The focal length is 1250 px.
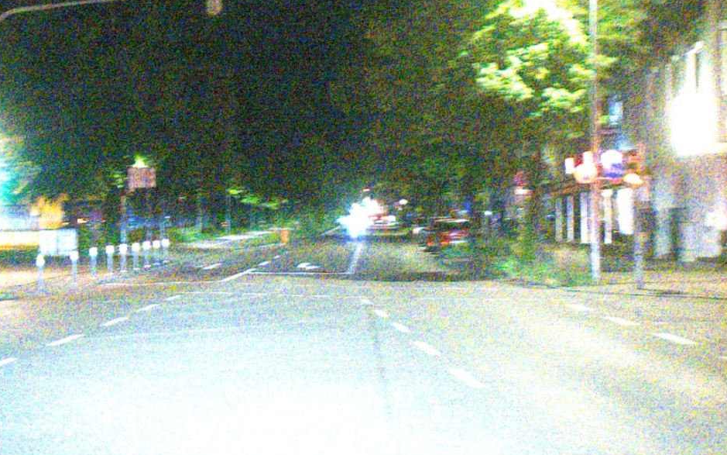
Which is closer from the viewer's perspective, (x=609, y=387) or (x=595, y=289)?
(x=609, y=387)

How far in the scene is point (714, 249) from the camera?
40.5m

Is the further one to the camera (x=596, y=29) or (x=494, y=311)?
(x=596, y=29)

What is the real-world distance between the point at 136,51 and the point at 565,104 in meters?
27.7

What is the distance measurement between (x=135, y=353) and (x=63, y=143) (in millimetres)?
36849

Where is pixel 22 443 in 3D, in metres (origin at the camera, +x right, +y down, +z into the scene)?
(-2.36, 1.43, 8.49)

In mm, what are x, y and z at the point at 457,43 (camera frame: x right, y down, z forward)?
(2469, -4695, 33795)

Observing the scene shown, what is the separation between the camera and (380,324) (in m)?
19.5

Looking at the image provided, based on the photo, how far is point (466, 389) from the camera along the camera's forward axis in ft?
39.1

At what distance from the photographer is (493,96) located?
3220 centimetres

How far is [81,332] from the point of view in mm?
17108

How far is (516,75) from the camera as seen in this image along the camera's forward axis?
32389 mm

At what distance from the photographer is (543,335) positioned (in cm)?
1800

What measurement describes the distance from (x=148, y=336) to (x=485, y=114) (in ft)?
63.2

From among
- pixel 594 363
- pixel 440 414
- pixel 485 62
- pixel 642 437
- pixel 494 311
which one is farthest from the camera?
pixel 485 62

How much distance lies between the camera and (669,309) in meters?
22.9

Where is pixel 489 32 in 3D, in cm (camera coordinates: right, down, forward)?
(325, -480, 3293)

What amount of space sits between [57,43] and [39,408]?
43063mm

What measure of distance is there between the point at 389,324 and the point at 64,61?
123ft

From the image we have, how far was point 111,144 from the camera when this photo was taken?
51381 millimetres

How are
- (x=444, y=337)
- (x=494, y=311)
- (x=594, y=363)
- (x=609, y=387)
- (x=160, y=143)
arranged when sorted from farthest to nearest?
(x=160, y=143) → (x=494, y=311) → (x=444, y=337) → (x=594, y=363) → (x=609, y=387)

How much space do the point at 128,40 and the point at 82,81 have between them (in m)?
4.41

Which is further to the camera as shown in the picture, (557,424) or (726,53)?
(726,53)
